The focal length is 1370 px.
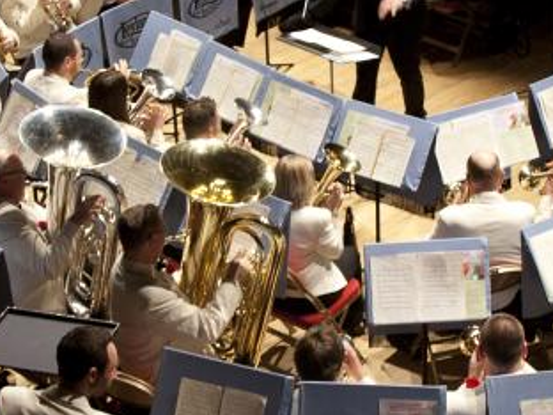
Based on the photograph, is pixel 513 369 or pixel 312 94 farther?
pixel 312 94

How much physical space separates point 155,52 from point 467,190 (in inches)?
83.9

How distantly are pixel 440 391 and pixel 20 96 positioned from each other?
317 cm

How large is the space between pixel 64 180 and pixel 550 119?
2.60 metres

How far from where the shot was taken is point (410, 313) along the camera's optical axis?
229 inches

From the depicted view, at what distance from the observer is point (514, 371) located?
5.27 m

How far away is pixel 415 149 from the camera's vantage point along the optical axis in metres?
6.75

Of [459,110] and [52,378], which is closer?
[52,378]

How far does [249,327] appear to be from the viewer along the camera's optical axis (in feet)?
18.8

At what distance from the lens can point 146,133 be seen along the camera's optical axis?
23.6ft

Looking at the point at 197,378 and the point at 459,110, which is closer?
the point at 197,378

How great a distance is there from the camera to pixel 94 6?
9.06m

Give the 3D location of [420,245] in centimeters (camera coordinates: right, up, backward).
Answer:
(61, -16, -582)

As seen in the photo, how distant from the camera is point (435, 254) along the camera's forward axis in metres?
5.85

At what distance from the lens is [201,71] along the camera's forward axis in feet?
25.0

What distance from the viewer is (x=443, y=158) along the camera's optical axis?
6.87 meters

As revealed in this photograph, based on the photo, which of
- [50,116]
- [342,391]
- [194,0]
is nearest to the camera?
[342,391]

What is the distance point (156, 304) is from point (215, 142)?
0.73 meters

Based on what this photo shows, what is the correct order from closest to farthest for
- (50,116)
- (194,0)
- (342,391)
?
(342,391) < (50,116) < (194,0)

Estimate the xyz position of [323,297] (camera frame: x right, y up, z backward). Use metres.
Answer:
(0.22, -0.42, -6.48)

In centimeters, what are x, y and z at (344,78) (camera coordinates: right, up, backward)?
(48, 90, -955)

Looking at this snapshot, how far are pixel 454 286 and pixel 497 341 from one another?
27.6 inches

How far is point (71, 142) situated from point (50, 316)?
0.98m
